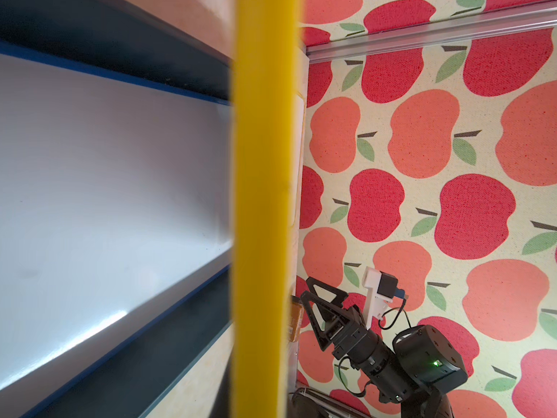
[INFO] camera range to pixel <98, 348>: 167 mm.
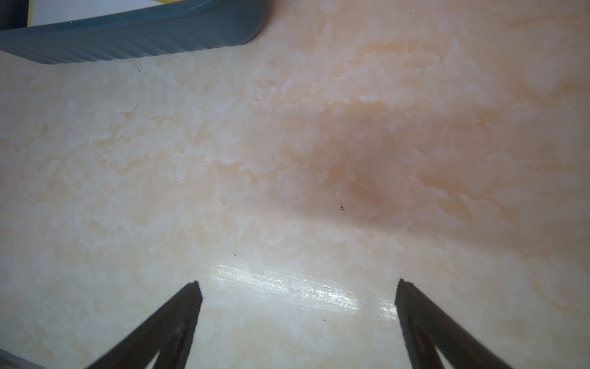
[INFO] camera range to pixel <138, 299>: 230 mm.
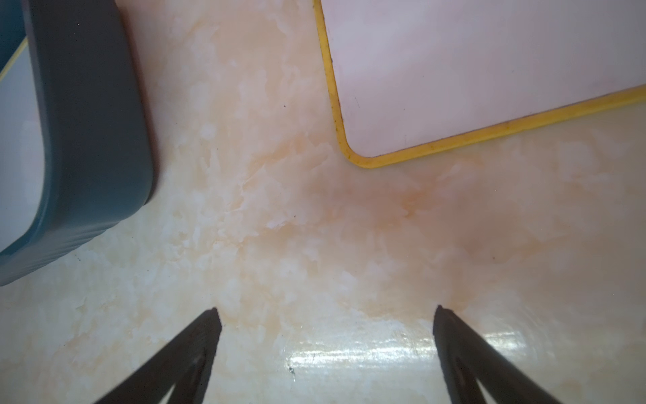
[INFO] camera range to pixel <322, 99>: 150 mm.
